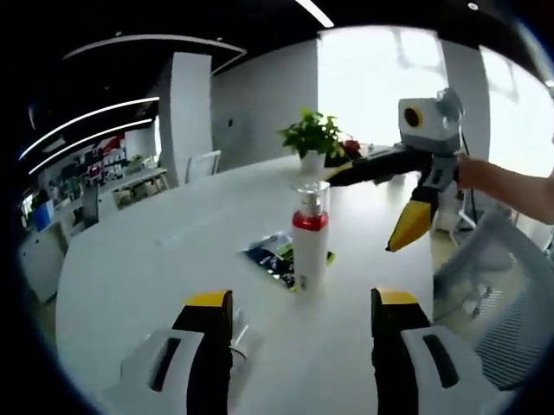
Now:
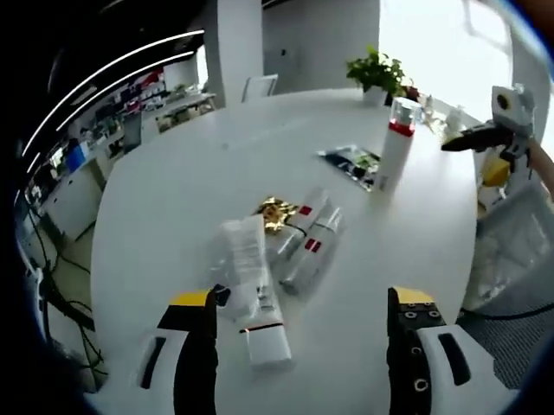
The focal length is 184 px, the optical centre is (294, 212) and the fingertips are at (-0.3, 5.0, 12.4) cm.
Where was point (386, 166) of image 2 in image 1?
[301, 265]
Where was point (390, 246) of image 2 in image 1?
[316, 356]
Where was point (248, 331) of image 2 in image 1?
out of view
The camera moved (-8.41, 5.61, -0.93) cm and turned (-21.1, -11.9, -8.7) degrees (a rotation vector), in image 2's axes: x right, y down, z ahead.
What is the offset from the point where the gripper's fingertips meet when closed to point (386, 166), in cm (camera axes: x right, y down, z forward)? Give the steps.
Same point in image 1: (301, 265)
Lens distortion: too large to triangulate
Estimated depth ≈ 24.8 cm
Right of the camera ≈ 13.9 cm
Down from the camera ≈ -7.1 cm
Offset = (right, down, depth) - fingertips = (13.9, -7.1, 24.8) - (-0.3, 5.0, 12.4) = (14.2, -12.1, 12.4) cm
Would closing now pinch that exact spot? no
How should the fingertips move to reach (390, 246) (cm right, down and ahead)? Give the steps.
Same point in image 1: (316, 356)
Lens distortion: too large to triangulate
Estimated depth ≈ 22.0 cm
Right of the camera ≈ 12.9 cm
Down from the camera ≈ 4.6 cm
Offset = (right, down, depth) - fingertips = (12.9, 4.6, 22.0) - (-0.3, 5.0, 12.4) = (13.2, -0.4, 9.6) cm
Would closing now pinch that exact spot? no
